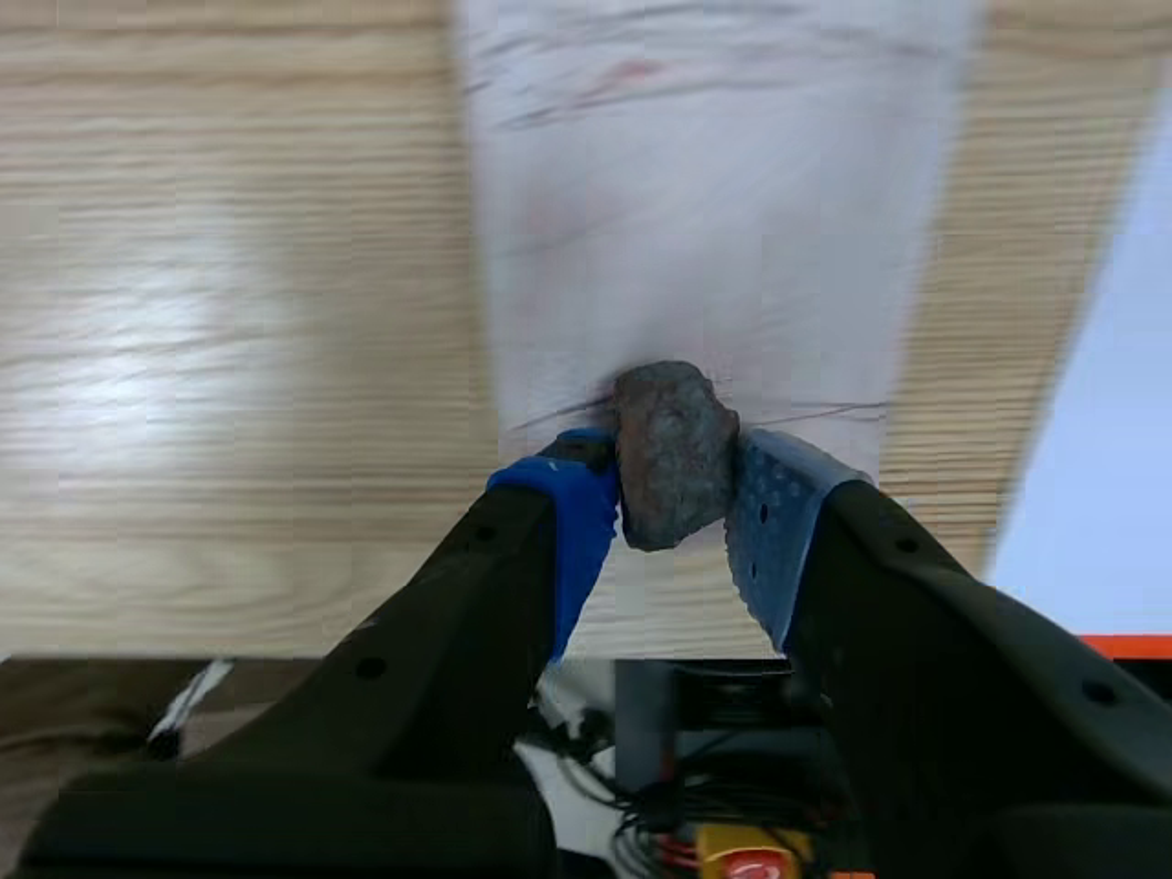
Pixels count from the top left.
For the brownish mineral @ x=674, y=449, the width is 22 millimeters.
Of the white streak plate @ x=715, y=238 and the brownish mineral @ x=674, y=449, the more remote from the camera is the brownish mineral.
